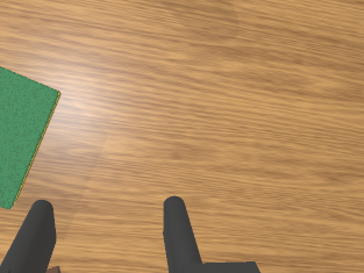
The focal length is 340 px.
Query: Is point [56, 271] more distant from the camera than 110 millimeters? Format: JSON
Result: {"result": true}
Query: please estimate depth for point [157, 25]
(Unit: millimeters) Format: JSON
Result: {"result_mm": 283}
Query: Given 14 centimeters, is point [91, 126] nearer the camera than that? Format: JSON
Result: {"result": false}
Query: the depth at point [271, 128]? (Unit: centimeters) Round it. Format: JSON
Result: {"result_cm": 32}
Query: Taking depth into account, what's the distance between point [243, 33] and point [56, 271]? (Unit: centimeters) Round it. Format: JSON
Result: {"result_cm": 26}
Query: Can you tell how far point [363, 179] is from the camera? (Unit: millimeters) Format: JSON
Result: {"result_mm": 355}
